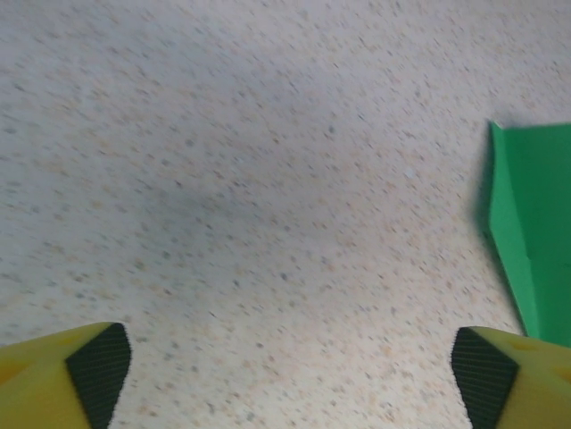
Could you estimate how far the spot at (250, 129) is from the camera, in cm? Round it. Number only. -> 22
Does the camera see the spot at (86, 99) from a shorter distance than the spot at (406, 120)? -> yes
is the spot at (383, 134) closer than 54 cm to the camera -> yes
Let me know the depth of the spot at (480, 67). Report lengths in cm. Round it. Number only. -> 30
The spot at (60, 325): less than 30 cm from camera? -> yes
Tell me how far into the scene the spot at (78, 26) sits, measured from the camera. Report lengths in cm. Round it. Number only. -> 21
